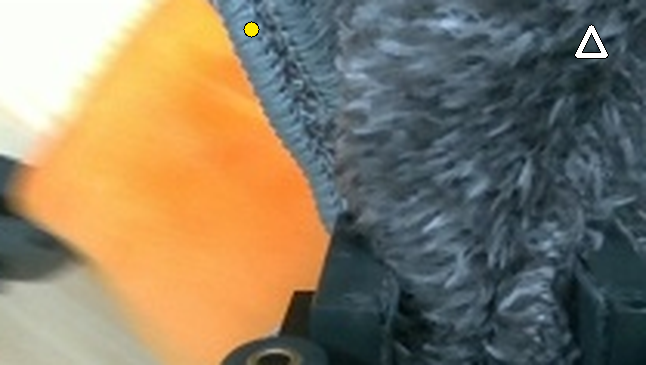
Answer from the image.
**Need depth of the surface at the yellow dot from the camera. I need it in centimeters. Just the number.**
8

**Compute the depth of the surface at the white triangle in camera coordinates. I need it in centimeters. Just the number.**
7

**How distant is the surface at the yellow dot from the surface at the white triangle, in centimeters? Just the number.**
4

